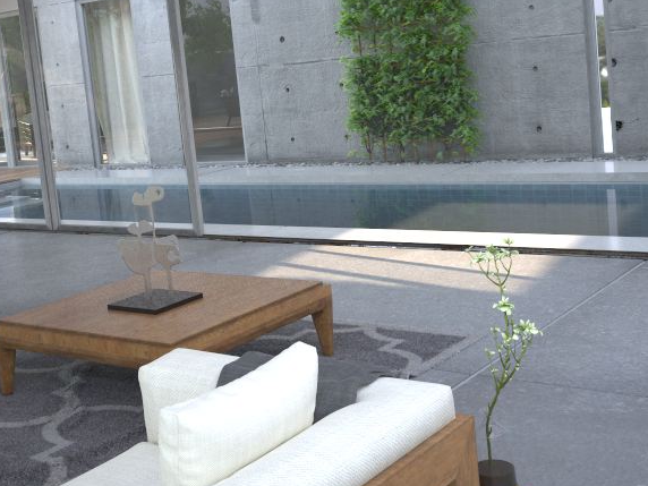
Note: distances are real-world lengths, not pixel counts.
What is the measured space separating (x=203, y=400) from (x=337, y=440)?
0.32 m

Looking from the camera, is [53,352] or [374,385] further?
[53,352]

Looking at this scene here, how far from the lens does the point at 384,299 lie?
5.54m

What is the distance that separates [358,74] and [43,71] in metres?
4.04

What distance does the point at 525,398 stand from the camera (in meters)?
3.90

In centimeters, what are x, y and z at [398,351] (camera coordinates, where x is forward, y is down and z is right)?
(457, 48, 33)

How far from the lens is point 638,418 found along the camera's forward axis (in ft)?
11.9

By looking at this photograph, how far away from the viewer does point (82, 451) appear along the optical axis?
363 centimetres

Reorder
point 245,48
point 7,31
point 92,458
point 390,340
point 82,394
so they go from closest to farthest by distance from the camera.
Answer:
point 92,458 < point 82,394 < point 390,340 < point 7,31 < point 245,48

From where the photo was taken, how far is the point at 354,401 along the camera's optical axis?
8.28 ft

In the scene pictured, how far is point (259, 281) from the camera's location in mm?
4639

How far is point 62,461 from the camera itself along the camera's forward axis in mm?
3573

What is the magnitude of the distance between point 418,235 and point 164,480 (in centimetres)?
525

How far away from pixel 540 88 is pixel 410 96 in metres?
1.45

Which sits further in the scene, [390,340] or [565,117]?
[565,117]

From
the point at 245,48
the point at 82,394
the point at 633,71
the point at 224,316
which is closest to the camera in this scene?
the point at 224,316

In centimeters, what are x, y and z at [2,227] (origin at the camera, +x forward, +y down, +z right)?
(951, -15, -310)

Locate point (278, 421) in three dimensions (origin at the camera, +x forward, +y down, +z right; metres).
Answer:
(2.27, 0.40, -0.10)

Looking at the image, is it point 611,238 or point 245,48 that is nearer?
point 611,238

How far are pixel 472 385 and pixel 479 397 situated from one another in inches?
5.3

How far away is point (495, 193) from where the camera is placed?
922 centimetres

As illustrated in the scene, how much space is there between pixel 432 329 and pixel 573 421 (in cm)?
131

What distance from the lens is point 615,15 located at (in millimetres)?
9921
